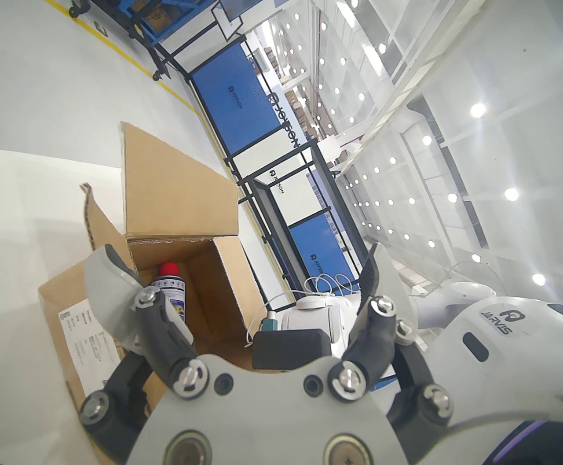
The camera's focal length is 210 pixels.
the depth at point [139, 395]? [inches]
2.9

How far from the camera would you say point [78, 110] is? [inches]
45.9

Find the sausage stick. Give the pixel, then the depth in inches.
Sausage stick not found

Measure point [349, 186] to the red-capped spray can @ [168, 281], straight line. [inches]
253.5

